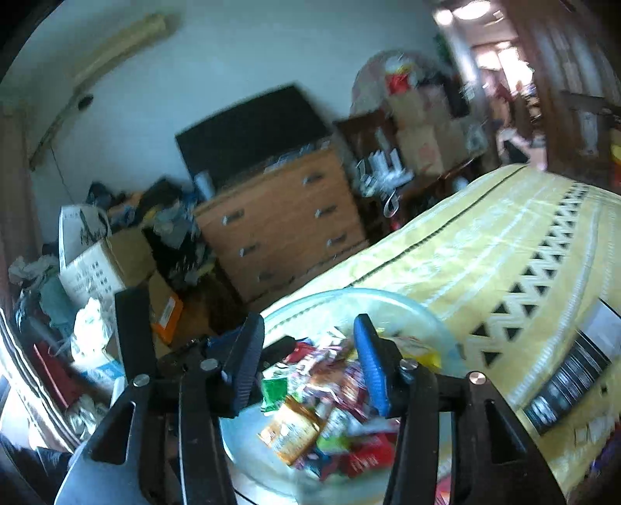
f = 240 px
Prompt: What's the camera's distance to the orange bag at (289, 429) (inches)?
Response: 10.0in

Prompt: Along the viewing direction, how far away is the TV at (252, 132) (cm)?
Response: 114.8cm

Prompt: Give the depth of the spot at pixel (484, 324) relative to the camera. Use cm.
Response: 34.6cm

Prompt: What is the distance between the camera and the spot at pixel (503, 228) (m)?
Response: 0.509m

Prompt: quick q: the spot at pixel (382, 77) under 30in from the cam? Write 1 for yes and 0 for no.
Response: 0

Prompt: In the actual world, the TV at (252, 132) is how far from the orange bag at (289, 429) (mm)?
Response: 1315mm

